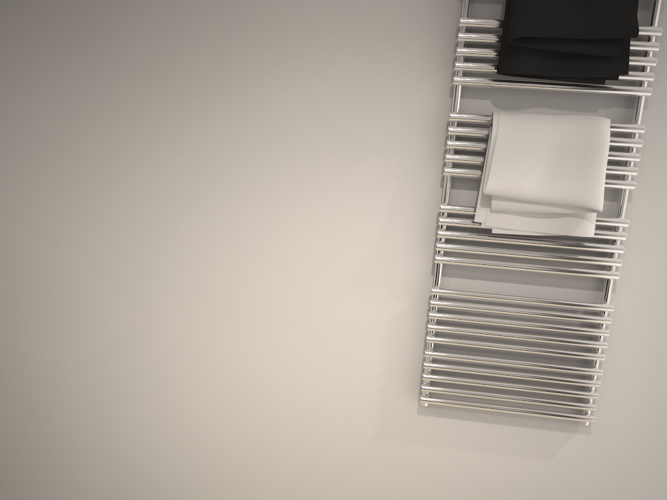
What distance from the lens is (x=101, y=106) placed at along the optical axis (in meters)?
1.60

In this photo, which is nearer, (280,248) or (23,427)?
(280,248)

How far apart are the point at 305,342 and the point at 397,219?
452 millimetres

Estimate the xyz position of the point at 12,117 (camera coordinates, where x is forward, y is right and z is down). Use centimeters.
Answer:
(164, -91, -32)

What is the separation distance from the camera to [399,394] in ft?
5.48

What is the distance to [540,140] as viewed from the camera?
55.1 inches

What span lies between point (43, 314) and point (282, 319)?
740 millimetres

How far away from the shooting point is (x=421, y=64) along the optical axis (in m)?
1.48

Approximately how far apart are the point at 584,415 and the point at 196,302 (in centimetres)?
113

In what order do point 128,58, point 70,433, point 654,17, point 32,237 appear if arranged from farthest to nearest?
point 70,433 > point 32,237 > point 128,58 > point 654,17

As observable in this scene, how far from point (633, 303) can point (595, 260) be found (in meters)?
0.18

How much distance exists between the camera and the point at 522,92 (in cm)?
146

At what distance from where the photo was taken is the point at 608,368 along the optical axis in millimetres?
1583

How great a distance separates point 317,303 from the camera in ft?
5.40

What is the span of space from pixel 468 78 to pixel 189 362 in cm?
113

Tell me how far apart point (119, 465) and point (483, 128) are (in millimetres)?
1509

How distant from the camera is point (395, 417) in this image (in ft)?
5.54

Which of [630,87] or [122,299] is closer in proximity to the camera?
[630,87]

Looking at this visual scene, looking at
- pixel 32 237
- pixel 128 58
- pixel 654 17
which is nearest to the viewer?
pixel 654 17

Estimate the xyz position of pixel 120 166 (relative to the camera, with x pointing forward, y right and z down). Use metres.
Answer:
(1.63, -0.60, -0.18)

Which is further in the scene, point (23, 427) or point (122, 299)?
point (23, 427)

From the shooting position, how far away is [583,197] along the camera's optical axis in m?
1.39

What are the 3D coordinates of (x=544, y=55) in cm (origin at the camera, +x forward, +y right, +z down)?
(136, 50, -42)
